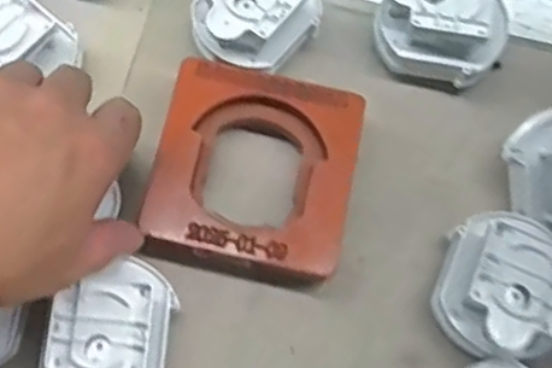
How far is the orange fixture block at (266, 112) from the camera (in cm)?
39.6
